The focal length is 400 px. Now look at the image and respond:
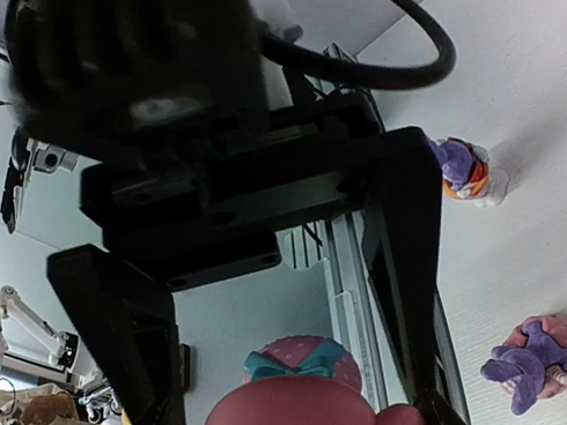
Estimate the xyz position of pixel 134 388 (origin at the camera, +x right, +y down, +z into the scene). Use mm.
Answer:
(-45, 53, 106)

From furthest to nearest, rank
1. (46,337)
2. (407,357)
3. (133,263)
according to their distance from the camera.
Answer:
(46,337)
(133,263)
(407,357)

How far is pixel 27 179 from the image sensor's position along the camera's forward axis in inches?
19.86

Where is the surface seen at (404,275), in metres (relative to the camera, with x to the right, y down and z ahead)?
(0.033, 0.017, 0.104)

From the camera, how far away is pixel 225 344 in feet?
1.747

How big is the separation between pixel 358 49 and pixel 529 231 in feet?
1.358

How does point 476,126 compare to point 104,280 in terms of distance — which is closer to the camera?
point 104,280

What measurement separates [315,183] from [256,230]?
43 millimetres

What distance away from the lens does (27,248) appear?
147.7 centimetres

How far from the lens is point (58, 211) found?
1357 millimetres

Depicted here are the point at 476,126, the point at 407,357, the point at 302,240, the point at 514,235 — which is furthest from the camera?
the point at 302,240

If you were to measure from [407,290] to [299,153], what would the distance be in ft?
0.161

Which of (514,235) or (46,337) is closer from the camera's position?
(514,235)

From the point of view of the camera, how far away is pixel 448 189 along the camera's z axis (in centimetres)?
30.5

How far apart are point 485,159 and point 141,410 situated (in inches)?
11.29

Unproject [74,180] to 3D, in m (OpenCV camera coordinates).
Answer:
(-0.714, -0.110, 1.231)

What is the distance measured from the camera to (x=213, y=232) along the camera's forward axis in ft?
0.434

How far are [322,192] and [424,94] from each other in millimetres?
374

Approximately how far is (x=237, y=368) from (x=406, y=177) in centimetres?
44.8

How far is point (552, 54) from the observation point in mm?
306

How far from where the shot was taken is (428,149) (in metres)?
0.107

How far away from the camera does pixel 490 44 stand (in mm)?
376
